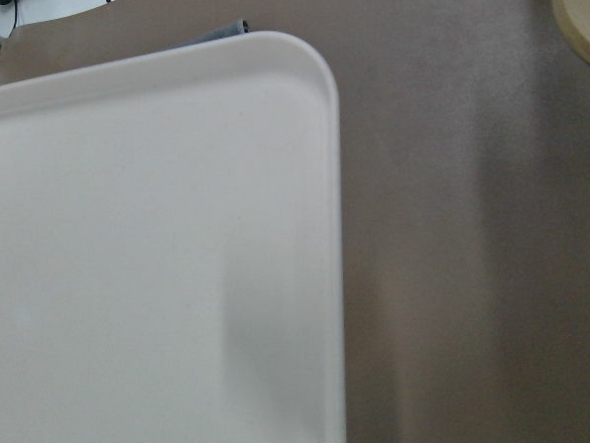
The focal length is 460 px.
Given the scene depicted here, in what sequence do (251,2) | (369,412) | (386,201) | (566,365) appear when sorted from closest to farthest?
(566,365) → (369,412) → (386,201) → (251,2)

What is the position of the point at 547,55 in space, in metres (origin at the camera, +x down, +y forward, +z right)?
(-0.116, 0.318, 0.177)

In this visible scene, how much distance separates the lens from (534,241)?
298mm

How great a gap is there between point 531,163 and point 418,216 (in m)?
0.082

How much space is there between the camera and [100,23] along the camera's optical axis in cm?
52.6

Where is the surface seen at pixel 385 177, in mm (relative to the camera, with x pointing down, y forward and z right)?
(-33, 349, 69)

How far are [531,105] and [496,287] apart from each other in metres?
0.129

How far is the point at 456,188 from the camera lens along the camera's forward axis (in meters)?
0.326

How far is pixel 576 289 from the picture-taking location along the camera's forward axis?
0.283 m

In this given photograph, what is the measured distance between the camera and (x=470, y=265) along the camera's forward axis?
1.022 ft

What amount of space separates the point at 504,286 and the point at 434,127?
0.125 meters

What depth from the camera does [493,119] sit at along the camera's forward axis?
0.325m

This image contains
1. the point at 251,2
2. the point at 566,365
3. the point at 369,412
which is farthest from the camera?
the point at 251,2

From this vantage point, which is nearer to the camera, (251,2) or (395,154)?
(395,154)

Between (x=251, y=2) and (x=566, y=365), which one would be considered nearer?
(x=566, y=365)

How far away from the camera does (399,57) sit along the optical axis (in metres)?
0.364

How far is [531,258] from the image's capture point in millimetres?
297

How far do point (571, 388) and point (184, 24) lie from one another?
0.457 meters

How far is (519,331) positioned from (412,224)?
9.9cm

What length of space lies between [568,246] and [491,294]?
0.057 m

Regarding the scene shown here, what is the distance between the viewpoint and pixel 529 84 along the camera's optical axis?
1.048ft

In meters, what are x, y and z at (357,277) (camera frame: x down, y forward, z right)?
(0.042, 0.342, 0.047)
